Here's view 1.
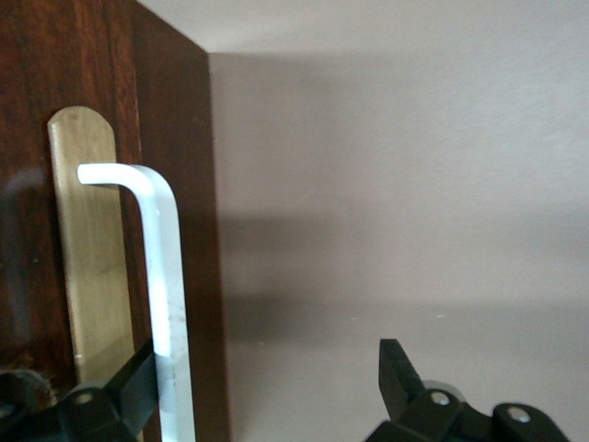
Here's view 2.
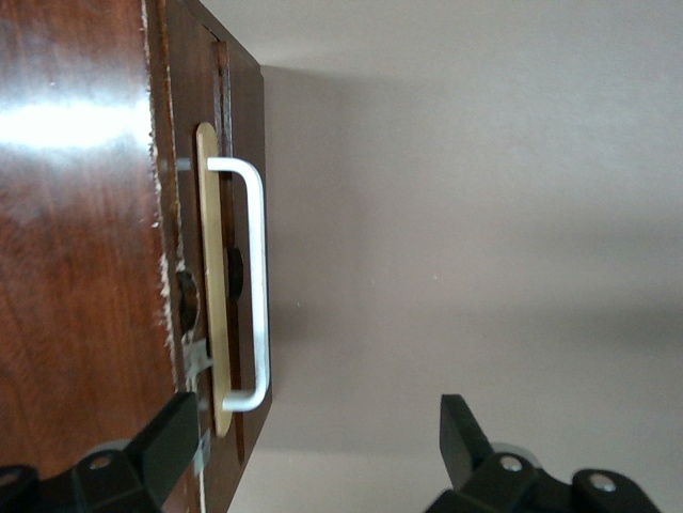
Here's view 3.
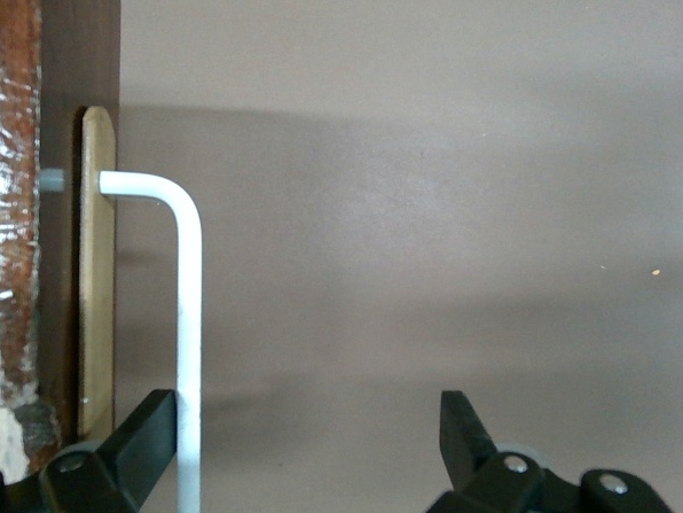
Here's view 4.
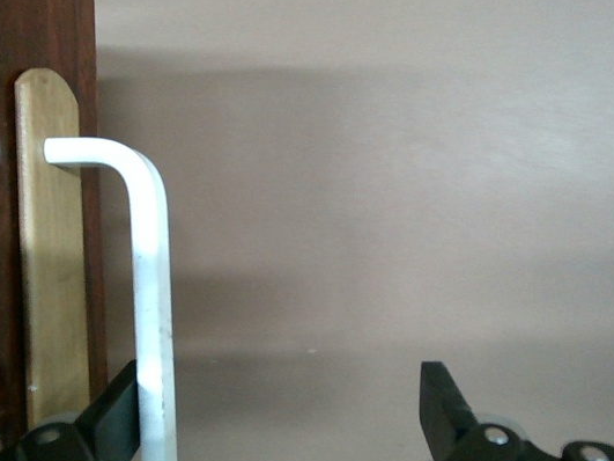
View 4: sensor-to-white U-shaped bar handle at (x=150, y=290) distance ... 13.2cm
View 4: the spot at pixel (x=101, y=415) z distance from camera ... 12.0cm
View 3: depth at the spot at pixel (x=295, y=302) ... 28.3cm
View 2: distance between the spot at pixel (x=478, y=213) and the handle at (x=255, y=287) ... 23.4cm
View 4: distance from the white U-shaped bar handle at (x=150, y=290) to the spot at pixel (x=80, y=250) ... 3.6cm
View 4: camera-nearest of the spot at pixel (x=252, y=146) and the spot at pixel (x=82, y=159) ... the spot at pixel (x=82, y=159)
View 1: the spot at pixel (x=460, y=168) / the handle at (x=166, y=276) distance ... 19.7cm
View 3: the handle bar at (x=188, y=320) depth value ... 13.6cm
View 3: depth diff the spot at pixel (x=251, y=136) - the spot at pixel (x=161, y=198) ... 14.2cm
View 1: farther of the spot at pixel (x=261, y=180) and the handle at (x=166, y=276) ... the spot at pixel (x=261, y=180)
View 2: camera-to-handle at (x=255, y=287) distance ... 26.5cm
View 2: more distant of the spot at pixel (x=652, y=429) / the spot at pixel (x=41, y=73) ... the spot at pixel (x=652, y=429)
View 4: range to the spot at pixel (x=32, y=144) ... 13.5cm
